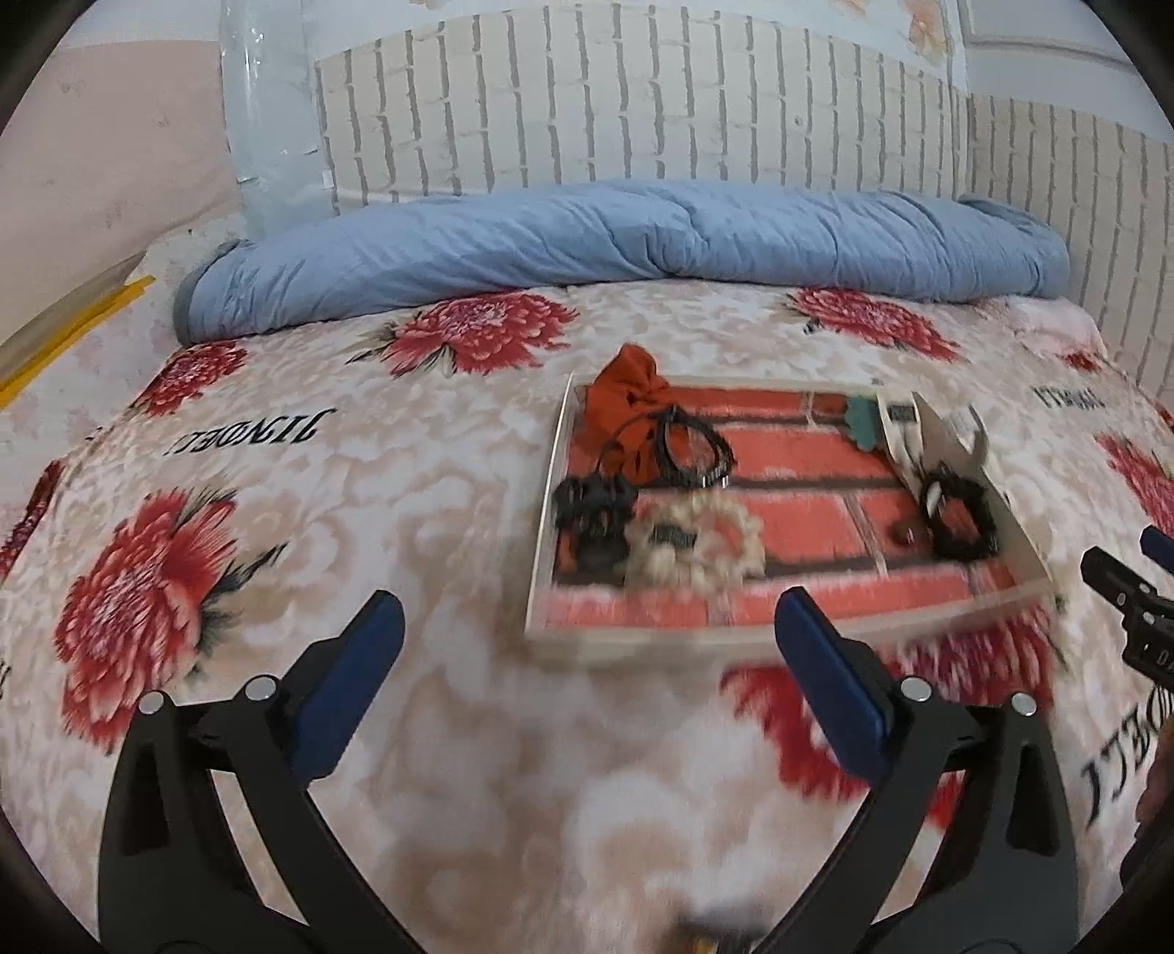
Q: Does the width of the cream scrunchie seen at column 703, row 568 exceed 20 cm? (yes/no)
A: No
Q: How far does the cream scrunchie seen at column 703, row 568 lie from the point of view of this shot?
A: In this image, the depth of the cream scrunchie seen at column 703, row 568 is roughly 21.5 cm.
